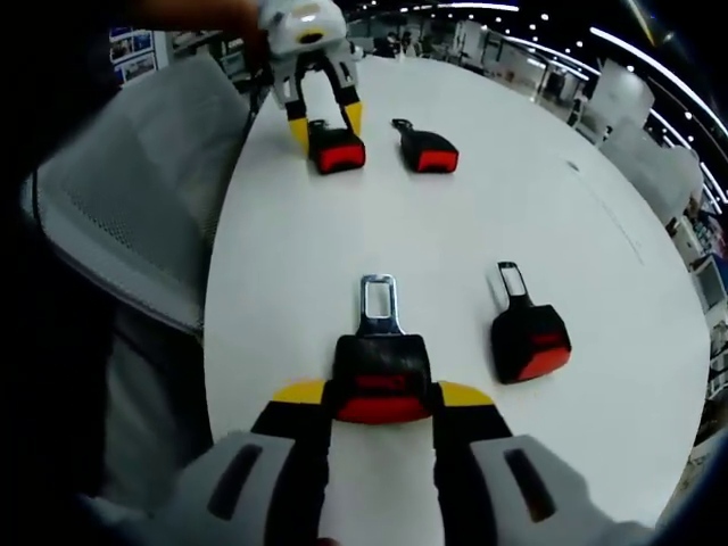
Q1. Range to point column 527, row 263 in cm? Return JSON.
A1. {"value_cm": 18}

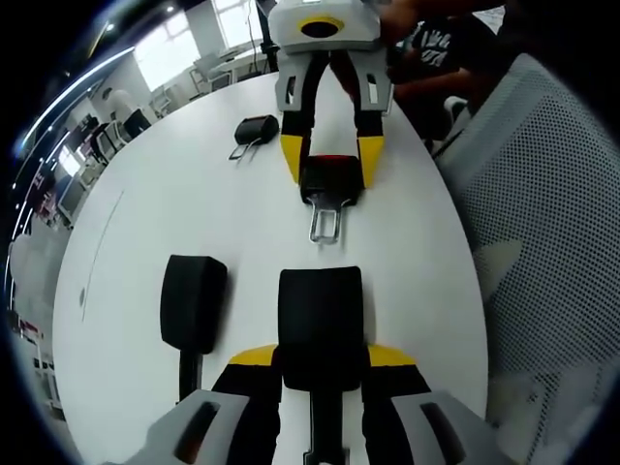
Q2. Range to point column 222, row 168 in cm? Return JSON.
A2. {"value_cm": 22}

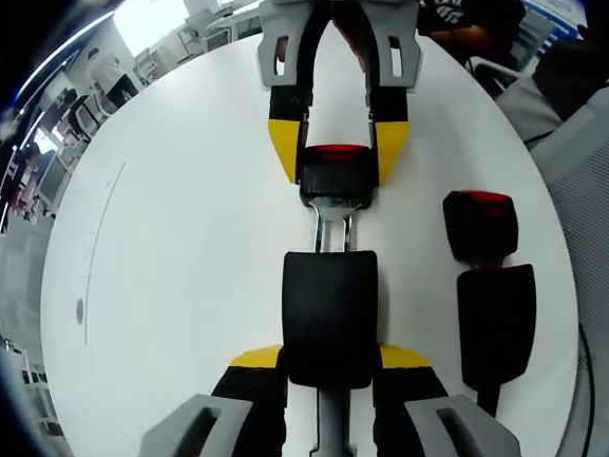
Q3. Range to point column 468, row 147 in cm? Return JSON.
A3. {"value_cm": 16}

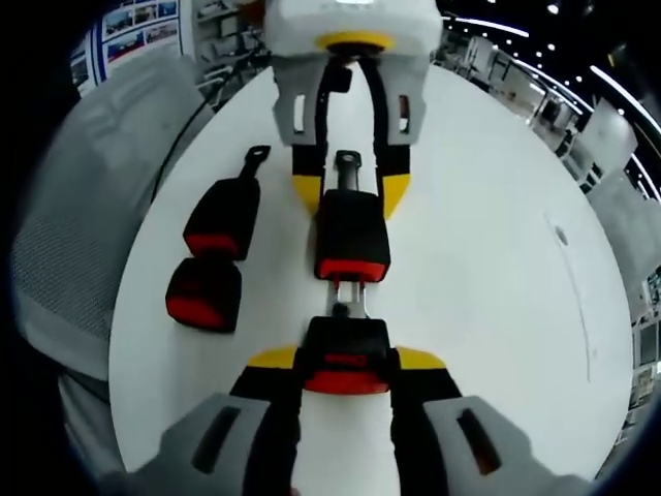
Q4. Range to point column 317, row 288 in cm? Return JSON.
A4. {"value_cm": 16}

